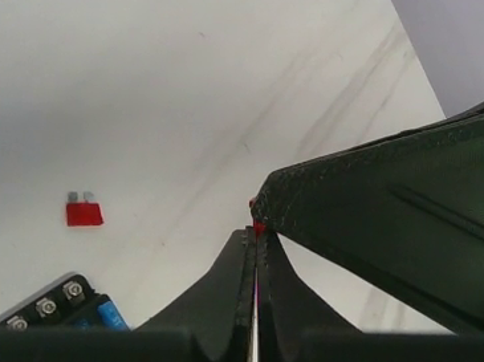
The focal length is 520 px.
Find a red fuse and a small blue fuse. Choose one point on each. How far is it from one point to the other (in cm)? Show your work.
Red fuse: at (84, 212), depth ≈ 27.5 cm
Small blue fuse: at (106, 310), depth ≈ 23.9 cm
Offset in the image plane ≈ 4.8 cm
Depth offset = 27.5 − 23.9 = 3.6 cm
Total distance = √(offset in the image plane² + depth offset²) = √(4.8² + 3.6²) = 6.0 cm
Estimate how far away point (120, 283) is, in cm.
27.7
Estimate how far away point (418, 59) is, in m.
0.636
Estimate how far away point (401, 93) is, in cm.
57.3
